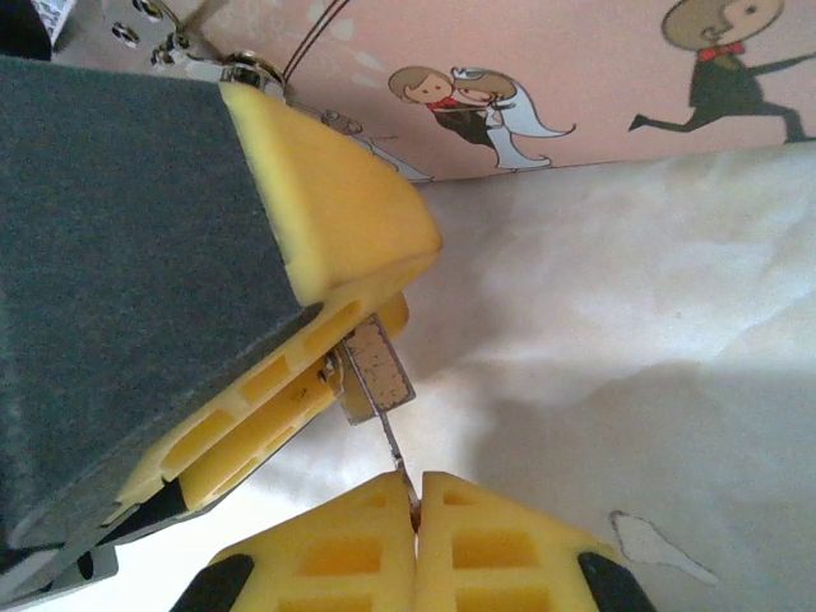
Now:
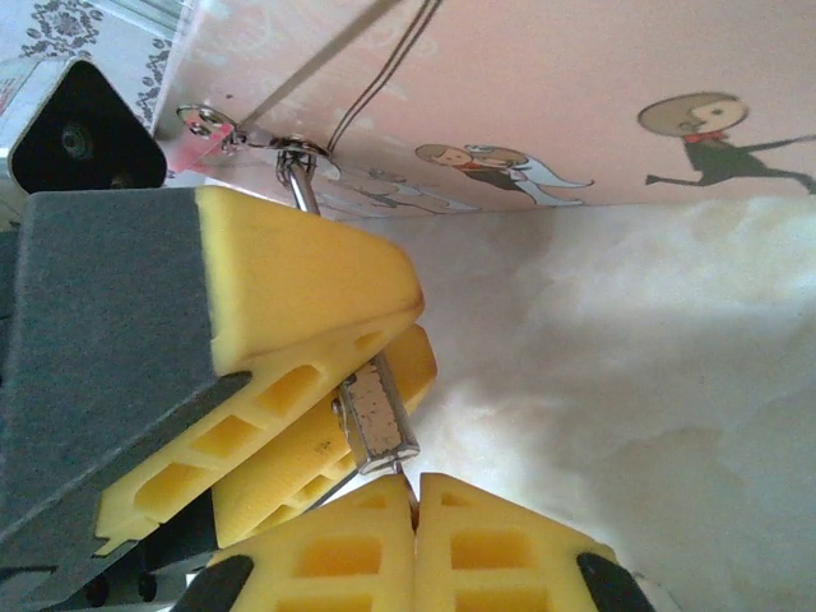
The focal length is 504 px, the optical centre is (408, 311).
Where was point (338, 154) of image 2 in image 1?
[294, 84]
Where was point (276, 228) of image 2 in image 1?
moved
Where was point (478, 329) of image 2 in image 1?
[428, 293]
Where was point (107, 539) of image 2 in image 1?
moved
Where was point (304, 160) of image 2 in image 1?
[256, 81]
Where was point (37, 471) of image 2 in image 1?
moved
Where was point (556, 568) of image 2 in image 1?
on the gripper
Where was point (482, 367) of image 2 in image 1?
[433, 330]
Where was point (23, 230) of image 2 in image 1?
out of view
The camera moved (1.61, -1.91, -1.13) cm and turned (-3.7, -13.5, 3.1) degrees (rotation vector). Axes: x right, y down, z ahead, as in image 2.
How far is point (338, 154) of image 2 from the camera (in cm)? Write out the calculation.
Match in image 1: (294, 84)
Lens distortion: small
Corrected for the turn = (294, 84) rotated by (3.7, 13.5, -3.1) degrees = (400, 54)
Disparity in y = 54 - 154 = -100 px
Pixels from centre = 54 - 311 = -257 px
Depth = (focal length * move down - pixels from centre * move ahead) / disparity = (504 * (-1.91) - (-257) * (-1.13)) / (-100) = (-962.64 - 290.41) / (-100) = -1253.05 / (-100) = 12.5 cm
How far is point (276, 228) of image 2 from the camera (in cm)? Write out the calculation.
Match in image 1: it moved, so can't triangulate
Estimated depth ≈ 8.2 cm
